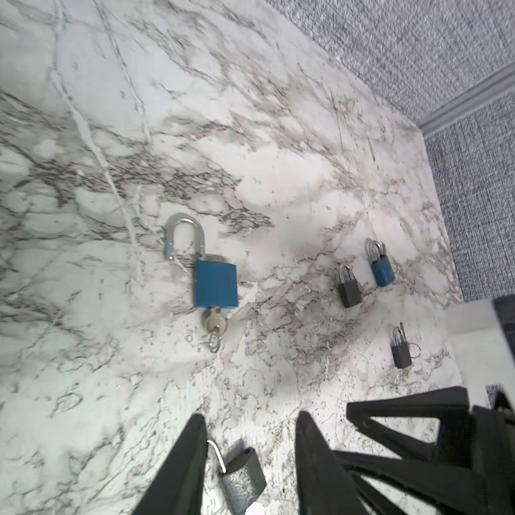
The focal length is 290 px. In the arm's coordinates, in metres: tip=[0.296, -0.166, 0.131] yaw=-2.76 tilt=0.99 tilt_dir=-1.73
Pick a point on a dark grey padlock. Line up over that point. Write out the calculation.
Dark grey padlock: at (241, 477)
Spot straight below the gripper: (246, 431)
Gap right in the picture: about 0.085 m
Gap up in the picture: about -0.051 m
Picture right, in the arm's axes = (cos(yaw), sin(yaw)) = (cos(-2.76), sin(-2.76)) = (-0.928, -0.372)
Picture up, in the arm's axes = (-sin(yaw), cos(yaw)) = (0.372, -0.928)
Move = gap right * picture right + gap up * picture up = 0.085 * (-0.928, -0.372) + (-0.051) * (0.372, -0.928) = (-0.098, 0.016) m
Target = tip + move = (0.296, -0.166) + (-0.098, 0.016) = (0.198, -0.150) m
Distance to move = sqrt((-0.098)^2 + 0.016^2) = 0.099 m
Lined up already (within 0.02 m)? 0.099 >= 0.02, so no
